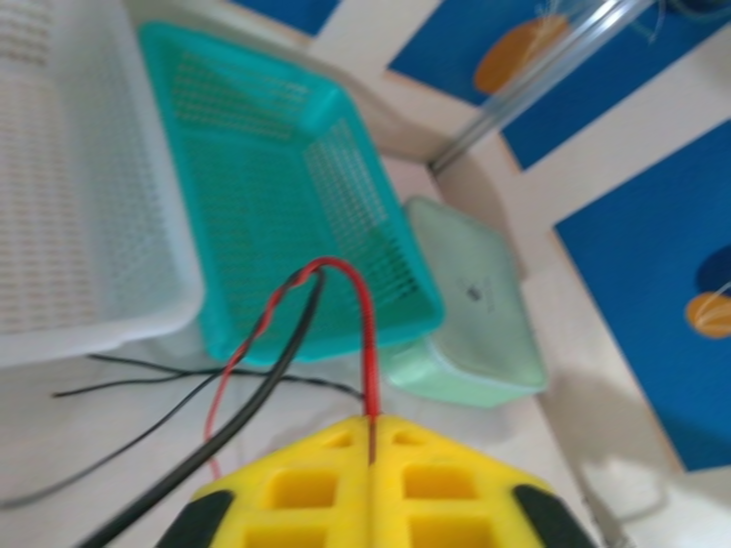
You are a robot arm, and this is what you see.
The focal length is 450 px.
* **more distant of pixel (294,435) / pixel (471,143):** Pixel (471,143).
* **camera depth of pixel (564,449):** 76.1 cm.
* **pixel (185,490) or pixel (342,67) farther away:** Pixel (342,67).
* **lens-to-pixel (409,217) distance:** 57.3 cm.
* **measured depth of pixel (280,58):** 56.7 cm.
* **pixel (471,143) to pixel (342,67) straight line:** 34.6 cm.
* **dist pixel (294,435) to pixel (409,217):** 29.6 cm.
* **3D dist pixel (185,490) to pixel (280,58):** 49.4 cm.
